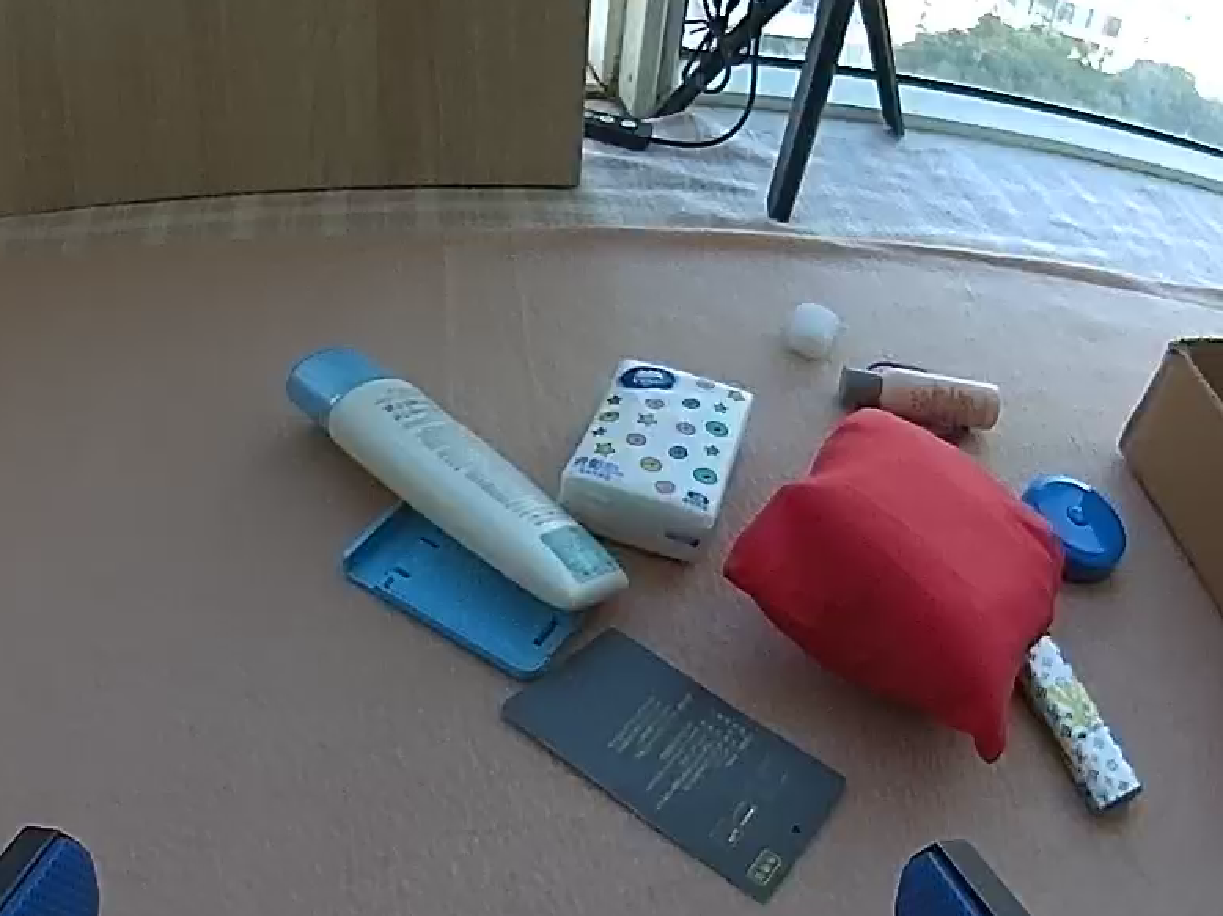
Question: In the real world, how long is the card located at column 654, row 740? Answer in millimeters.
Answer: approximately 97 millimeters

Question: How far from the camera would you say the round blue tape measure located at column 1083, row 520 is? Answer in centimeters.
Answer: approximately 34.3 centimeters

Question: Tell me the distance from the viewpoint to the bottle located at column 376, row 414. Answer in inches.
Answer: approximately 13.0 inches

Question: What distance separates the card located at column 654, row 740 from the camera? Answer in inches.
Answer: approximately 11.4 inches

